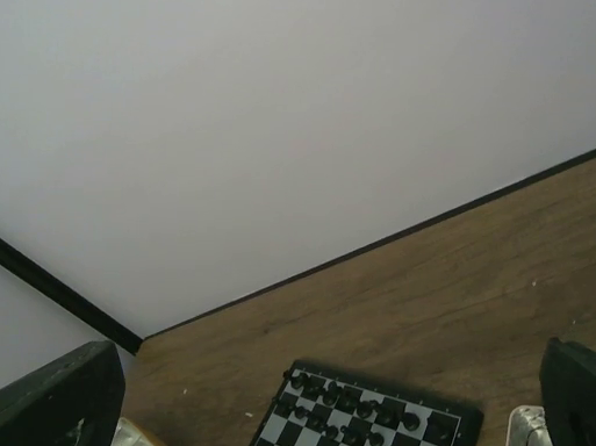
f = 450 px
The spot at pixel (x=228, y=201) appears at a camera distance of 764 millimeters.
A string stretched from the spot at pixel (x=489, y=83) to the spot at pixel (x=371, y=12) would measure 181 millimeters.
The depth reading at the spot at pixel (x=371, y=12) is 537 millimeters.
